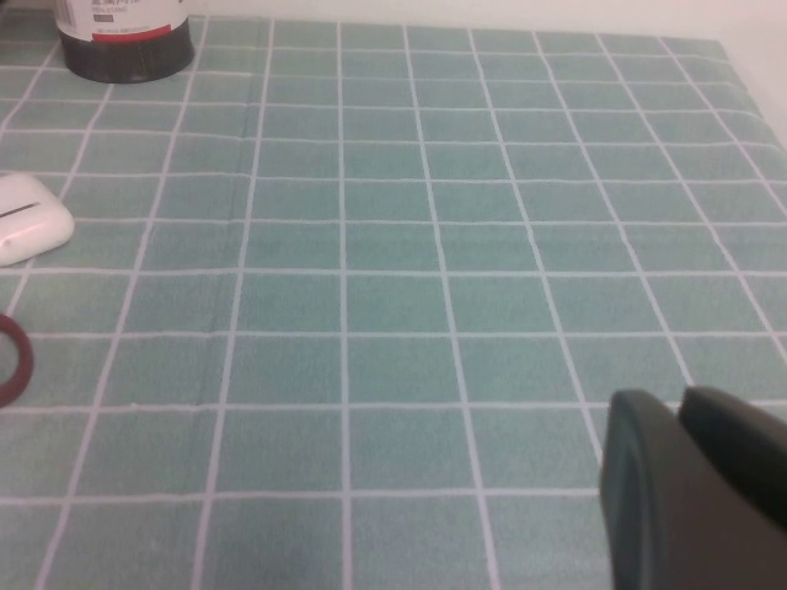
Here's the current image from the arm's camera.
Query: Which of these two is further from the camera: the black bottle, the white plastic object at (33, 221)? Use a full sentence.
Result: Between the white plastic object at (33, 221) and the black bottle, the one that lies farther from the camera is the black bottle.
